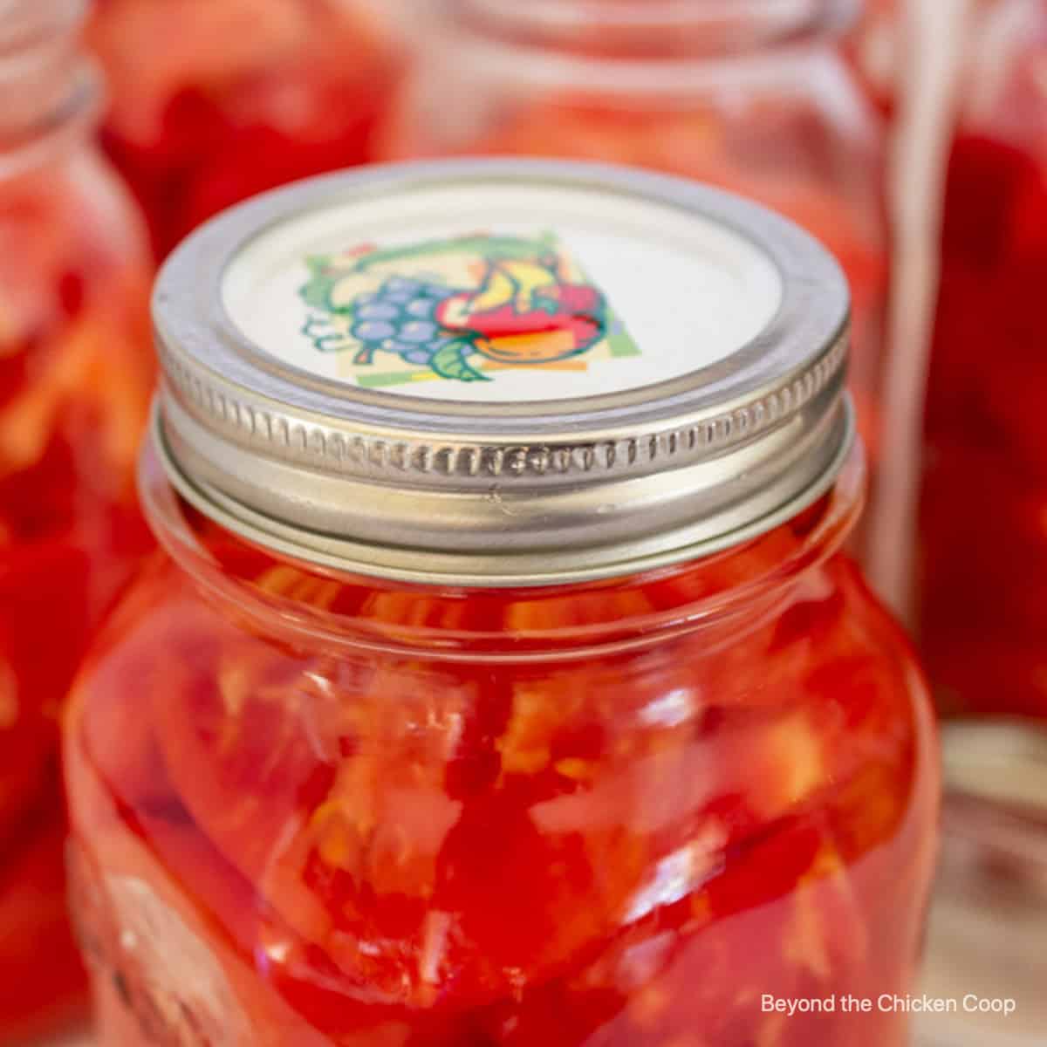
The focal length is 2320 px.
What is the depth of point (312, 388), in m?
0.23
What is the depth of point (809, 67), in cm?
35.6
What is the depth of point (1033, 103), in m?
0.33
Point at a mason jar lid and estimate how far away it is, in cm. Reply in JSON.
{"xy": [499, 368], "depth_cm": 24.1}
